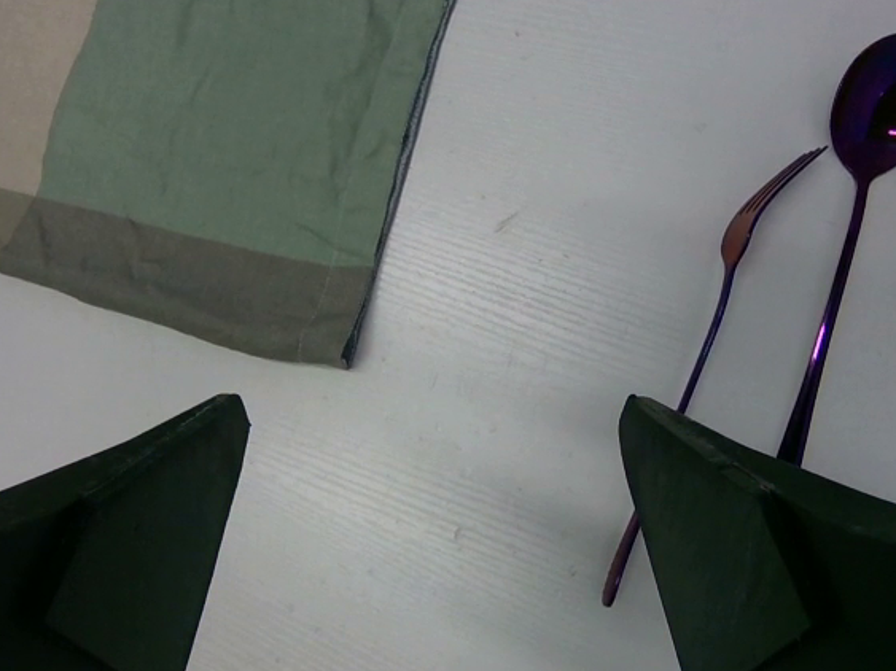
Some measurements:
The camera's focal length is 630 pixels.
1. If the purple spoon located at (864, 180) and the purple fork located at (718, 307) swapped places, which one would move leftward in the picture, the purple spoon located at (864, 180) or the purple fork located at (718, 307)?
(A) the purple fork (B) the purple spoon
(B)
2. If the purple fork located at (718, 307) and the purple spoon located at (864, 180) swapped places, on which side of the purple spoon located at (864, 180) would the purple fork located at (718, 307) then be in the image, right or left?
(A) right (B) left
(A)
